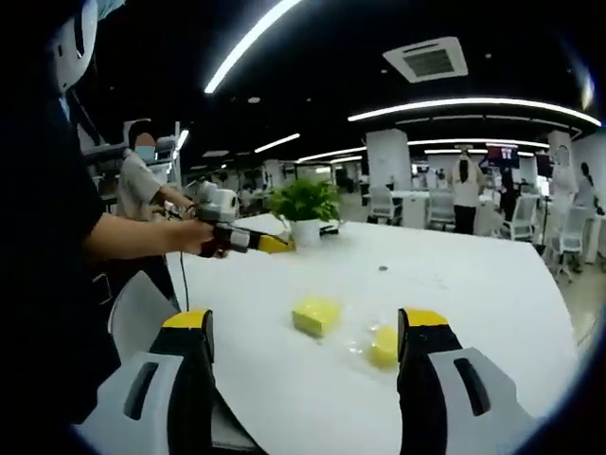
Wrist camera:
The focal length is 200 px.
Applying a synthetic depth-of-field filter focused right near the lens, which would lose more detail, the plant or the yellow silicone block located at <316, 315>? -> the plant
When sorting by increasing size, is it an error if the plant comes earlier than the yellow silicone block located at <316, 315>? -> yes
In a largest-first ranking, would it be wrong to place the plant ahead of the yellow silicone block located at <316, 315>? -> no
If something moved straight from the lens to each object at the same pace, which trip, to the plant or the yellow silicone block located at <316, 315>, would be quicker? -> the yellow silicone block
